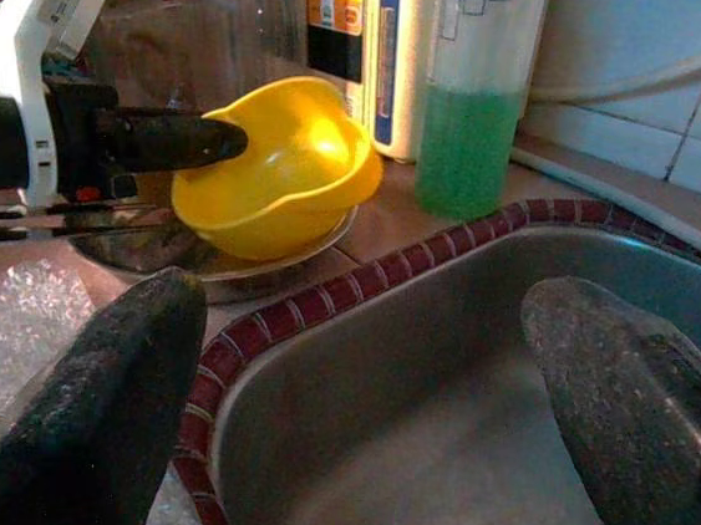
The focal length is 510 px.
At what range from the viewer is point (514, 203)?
361mm

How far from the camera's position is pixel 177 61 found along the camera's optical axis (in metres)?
0.402

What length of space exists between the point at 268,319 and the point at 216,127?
11.7 cm

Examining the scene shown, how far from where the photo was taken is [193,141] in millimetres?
273

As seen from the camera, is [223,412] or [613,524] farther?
[223,412]

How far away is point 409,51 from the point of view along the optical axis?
0.327 m

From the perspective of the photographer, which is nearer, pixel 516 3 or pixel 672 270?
pixel 516 3

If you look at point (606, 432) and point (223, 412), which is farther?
point (223, 412)

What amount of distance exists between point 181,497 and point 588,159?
409 millimetres

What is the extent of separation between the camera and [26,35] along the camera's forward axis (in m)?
0.208

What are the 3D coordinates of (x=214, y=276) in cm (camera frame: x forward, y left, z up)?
(24.8, 6.9, -0.7)

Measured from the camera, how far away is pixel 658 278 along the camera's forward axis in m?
0.334

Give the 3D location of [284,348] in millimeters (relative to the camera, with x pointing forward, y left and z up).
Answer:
(253, 34, -44)

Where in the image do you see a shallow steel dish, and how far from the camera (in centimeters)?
(230, 273), 25.4 centimeters

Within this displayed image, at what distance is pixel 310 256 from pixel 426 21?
169 mm

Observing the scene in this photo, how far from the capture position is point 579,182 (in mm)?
377

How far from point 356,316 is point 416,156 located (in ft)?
0.464

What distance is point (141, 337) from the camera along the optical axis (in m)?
0.069
